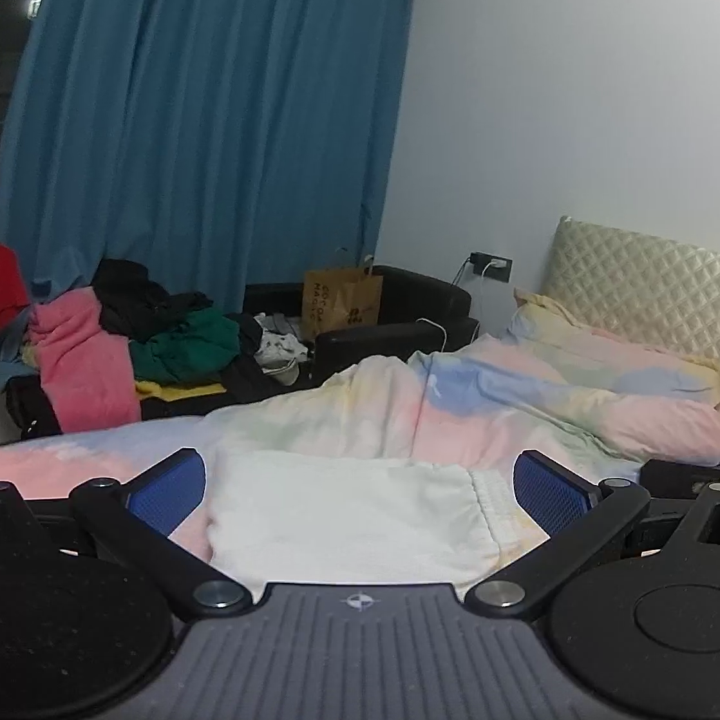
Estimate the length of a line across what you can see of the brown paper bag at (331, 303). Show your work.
Physical size ≈ 29.1 cm
Endpoints: (302, 303), (380, 303)
Size in pixels = 380 - 302 = 78 px
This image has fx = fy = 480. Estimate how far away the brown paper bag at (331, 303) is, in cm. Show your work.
Distance from the camera = focal length * physical size / size in pixels = 480 * 29.1 / 78 = 179.1 cm
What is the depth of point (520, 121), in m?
1.488
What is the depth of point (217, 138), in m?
1.542
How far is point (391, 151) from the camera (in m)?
1.903
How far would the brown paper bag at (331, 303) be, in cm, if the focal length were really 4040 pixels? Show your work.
Distance from the camera = focal length * physical size / size in pixels = 4040 * 29.1 / 78 = 1507.2 cm
